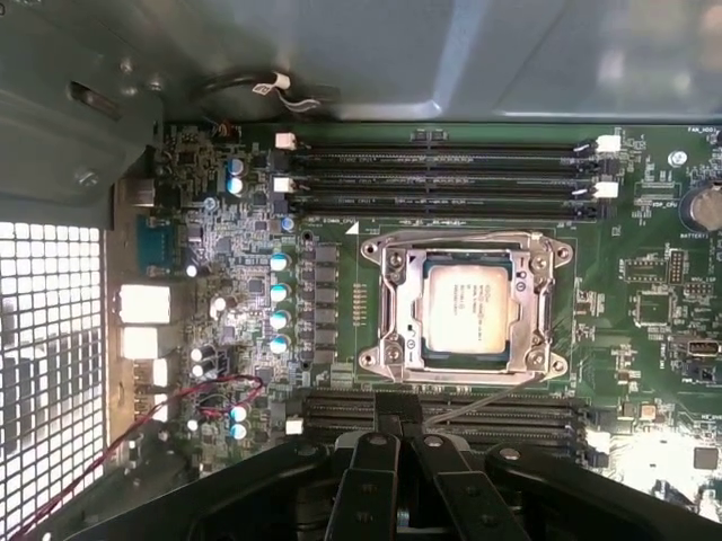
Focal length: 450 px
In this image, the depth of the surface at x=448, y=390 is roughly 0.223m.
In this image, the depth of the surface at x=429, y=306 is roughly 0.214m.
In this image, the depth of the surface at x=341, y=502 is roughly 0.085m.
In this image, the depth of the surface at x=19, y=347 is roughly 0.152m.
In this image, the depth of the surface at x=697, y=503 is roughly 0.219m.
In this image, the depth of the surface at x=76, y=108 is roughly 0.137m.
